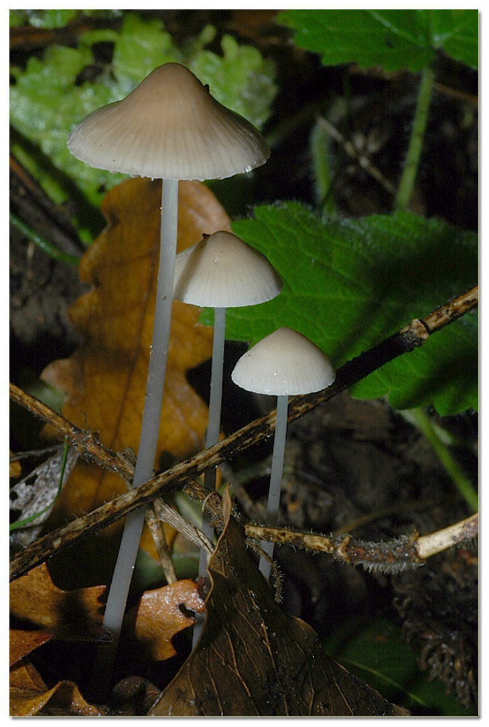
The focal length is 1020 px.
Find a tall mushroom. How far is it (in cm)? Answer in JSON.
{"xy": [168, 155], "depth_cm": 14.2}
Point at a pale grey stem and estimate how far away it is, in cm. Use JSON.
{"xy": [148, 430], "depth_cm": 16.1}
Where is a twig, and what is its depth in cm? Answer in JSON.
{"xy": [232, 442], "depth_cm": 16.7}
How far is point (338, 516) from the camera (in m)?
0.212
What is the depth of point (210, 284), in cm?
15.9
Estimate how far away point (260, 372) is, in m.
0.163
